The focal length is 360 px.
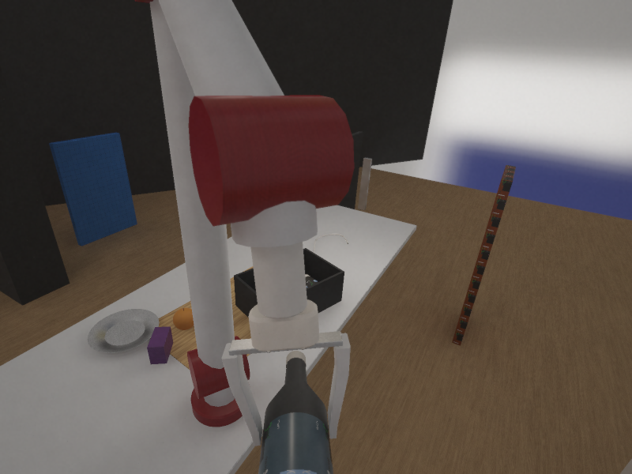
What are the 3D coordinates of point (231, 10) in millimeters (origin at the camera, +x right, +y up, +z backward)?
(-88, 234, -370)

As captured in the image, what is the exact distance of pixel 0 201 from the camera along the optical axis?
6.858 ft

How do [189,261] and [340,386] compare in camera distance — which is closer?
[340,386]

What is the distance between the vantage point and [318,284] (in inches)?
44.00

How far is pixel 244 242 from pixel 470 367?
214.9 cm

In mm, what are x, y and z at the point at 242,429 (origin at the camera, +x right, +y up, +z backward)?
(-165, -435, -808)

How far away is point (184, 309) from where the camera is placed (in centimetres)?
106.6

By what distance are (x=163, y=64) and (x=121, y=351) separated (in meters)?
0.787

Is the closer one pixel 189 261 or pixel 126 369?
pixel 189 261

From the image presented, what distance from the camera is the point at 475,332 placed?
2.343m

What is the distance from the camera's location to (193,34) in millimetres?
347

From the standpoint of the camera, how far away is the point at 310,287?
1.096 m

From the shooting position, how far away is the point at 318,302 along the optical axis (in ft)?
3.788

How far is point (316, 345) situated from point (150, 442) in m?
0.638

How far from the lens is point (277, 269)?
321 mm

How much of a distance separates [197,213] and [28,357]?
76.5cm

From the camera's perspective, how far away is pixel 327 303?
3.909ft

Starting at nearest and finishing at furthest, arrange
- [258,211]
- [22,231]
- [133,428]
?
[258,211] → [133,428] → [22,231]

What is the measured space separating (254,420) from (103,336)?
84.8cm

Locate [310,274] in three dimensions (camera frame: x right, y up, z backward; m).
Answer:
(-0.022, -0.140, -1.329)

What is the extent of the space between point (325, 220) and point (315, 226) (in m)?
1.522

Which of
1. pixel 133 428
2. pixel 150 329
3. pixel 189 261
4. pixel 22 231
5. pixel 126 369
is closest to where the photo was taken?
pixel 189 261

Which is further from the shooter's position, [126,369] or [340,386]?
[126,369]
